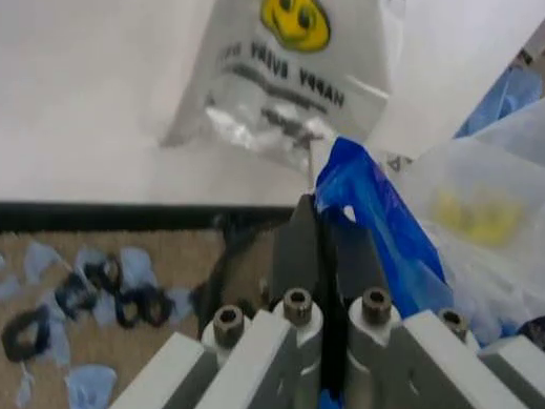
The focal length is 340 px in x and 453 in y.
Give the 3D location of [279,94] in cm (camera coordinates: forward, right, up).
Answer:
(49.6, 1.1, 11.9)

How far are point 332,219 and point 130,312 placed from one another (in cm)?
50.6

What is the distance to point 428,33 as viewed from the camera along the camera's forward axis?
552 mm

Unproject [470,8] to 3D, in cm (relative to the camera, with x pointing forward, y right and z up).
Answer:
(54.9, 32.6, 24.0)

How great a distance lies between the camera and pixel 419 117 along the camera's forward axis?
687mm

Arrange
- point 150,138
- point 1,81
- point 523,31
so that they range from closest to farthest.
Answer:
point 1,81
point 150,138
point 523,31

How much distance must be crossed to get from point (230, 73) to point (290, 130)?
111 millimetres

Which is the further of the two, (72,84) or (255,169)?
(255,169)

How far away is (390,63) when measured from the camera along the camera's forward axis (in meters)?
0.454

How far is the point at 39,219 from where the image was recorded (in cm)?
53.1

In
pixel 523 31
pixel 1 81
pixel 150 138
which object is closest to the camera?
pixel 1 81

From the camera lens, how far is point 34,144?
45.6 centimetres

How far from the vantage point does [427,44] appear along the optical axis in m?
0.567

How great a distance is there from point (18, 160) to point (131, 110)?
6.12 inches

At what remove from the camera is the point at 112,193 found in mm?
554

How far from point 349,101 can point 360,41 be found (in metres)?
0.071

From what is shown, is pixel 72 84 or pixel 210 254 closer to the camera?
pixel 72 84

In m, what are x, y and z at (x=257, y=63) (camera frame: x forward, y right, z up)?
(0.479, -0.020, 0.147)

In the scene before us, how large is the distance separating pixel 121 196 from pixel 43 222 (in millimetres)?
115

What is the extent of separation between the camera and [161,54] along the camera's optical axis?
43.4 cm

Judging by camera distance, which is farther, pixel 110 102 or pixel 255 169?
pixel 255 169

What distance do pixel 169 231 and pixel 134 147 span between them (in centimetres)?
16.2

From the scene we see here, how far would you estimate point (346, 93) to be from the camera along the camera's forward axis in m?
0.486
